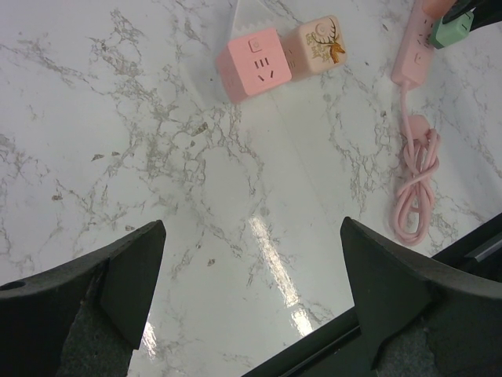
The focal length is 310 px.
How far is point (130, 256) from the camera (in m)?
0.108
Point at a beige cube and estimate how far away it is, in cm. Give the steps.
Pixel: (314, 46)
Endpoints: (306, 23), (322, 72)
Size in the image = √((322 - 306)² + (72 - 23)²) = 52 px
Physical size ≈ 5.5 cm
Depth = focal length × physical size / size in the image = 310 × 5.5 / 52 = 32.8 cm
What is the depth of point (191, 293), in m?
0.366
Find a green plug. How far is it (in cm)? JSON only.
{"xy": [447, 34], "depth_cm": 43.5}
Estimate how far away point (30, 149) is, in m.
0.342
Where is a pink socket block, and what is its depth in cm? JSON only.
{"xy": [252, 64], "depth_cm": 32.3}
